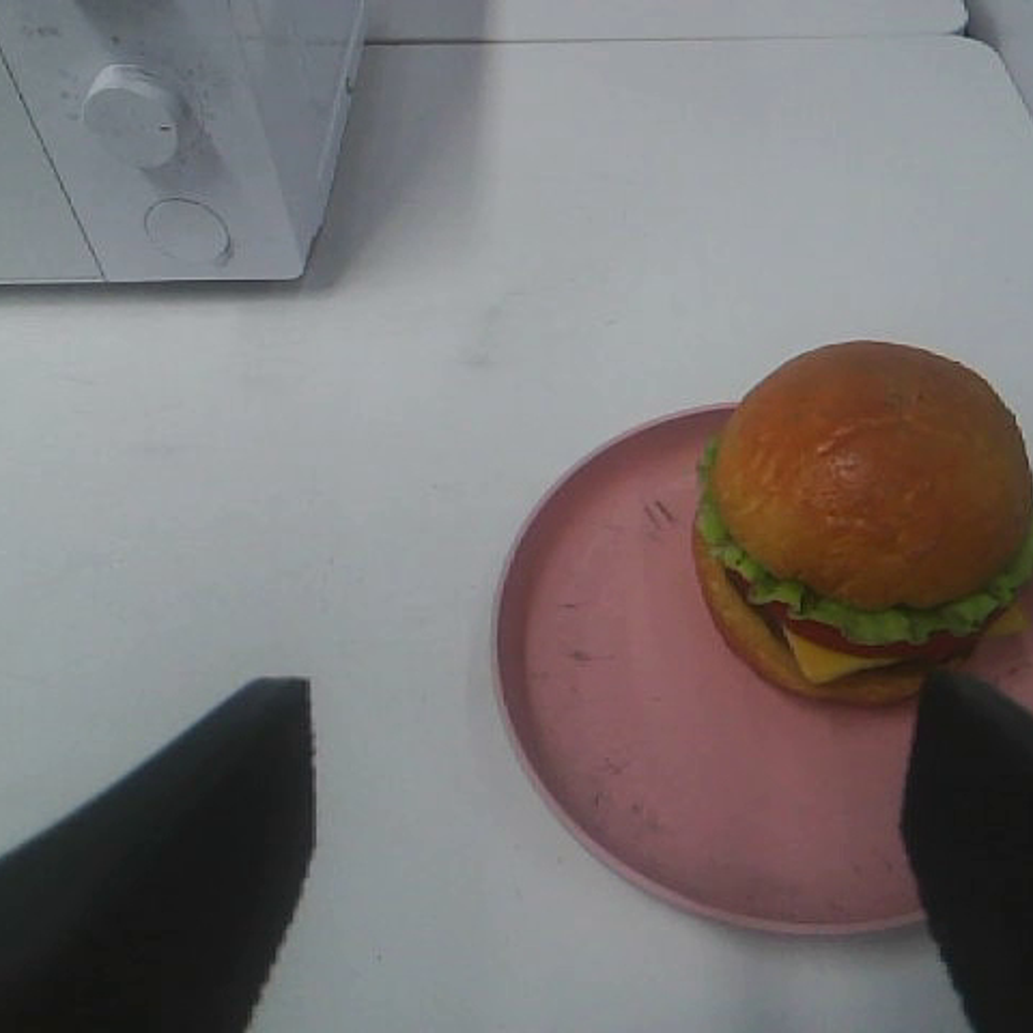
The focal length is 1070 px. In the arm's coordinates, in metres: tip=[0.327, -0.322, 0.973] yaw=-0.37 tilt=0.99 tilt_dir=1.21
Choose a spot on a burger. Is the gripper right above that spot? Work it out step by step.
Burger: at (872, 519)
Where the gripper would land: below the image
Gap right in the image ~ 0.084 m
Gap up in the image ~ 0.134 m
Image right, in the arm's axes = (cos(yaw), sin(yaw)) = (cos(-0.37), sin(-0.37)) = (0.932, -0.362)
Image up, in the arm's axes = (-sin(yaw), cos(yaw)) = (0.362, 0.932)
Move = gap right * image right + gap up * image up = 0.084 * (0.932, -0.362) + 0.134 * (0.362, 0.932) = (0.127, 0.094) m
Goal = tip + move = (0.327, -0.322) + (0.127, 0.094) = (0.454, -0.228) m
Distance to move = sqrt(0.127**2 + 0.094**2) = 0.158 m
Lined up (within 0.02 m)? 0.158 >= 0.02, so no
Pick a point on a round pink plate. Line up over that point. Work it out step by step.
Round pink plate: at (631, 734)
Where the gripper would land: below the image
Gap right in the image ~ 0.014 m
Gap up in the image ~ 0.101 m
Image right, in the arm's axes = (cos(yaw), sin(yaw)) = (cos(-0.37), sin(-0.37)) = (0.932, -0.362)
Image up, in the arm's axes = (-sin(yaw), cos(yaw)) = (0.362, 0.932)
Move = gap right * image right + gap up * image up = 0.014 * (0.932, -0.362) + 0.101 * (0.362, 0.932) = (0.050, 0.089) m
Goal = tip + move = (0.327, -0.322) + (0.050, 0.089) = (0.377, -0.233) m
Distance to move = sqrt(0.050**2 + 0.089**2) = 0.102 m
Lined up already (within 0.02 m)? 0.102 >= 0.02, so no
